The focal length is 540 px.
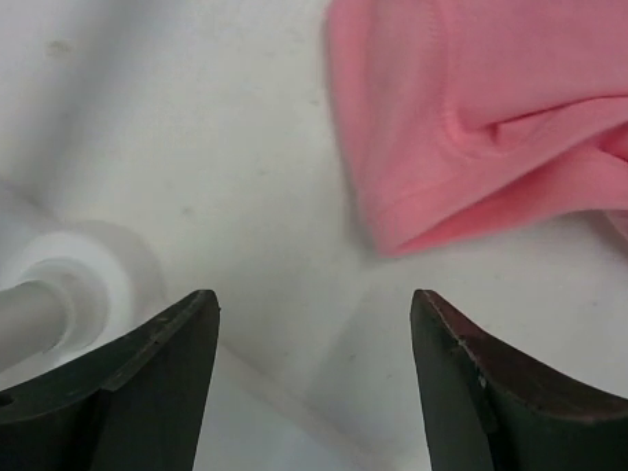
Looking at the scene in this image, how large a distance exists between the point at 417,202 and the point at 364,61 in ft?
0.185

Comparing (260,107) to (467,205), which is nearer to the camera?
(467,205)

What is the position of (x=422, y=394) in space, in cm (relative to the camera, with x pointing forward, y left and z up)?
(13.1, -2.7, -3.9)

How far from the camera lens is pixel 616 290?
0.210 m

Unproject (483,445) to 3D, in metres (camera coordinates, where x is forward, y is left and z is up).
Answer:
(0.077, -0.025, -0.031)

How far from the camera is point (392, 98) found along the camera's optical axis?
19.2 cm

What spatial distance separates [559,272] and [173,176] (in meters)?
0.161

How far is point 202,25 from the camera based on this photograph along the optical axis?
8.41 inches

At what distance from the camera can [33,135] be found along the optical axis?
0.736 ft

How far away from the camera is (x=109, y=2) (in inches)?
8.49

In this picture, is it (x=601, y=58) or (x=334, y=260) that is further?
(x=334, y=260)

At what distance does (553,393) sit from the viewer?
0.073 metres

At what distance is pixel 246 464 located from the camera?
0.700 ft

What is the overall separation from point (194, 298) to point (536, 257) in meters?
0.141

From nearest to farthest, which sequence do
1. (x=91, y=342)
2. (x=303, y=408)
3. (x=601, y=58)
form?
1. (x=601, y=58)
2. (x=91, y=342)
3. (x=303, y=408)

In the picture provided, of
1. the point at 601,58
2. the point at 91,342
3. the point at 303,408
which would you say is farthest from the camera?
the point at 303,408

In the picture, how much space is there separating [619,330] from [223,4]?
0.205m

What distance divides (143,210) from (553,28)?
16.7 cm

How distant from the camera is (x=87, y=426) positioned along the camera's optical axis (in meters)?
0.074

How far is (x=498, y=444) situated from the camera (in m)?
0.069

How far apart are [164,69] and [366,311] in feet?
0.416

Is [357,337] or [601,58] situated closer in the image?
[601,58]

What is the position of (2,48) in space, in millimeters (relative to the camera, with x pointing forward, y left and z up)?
(221, 127, 76)
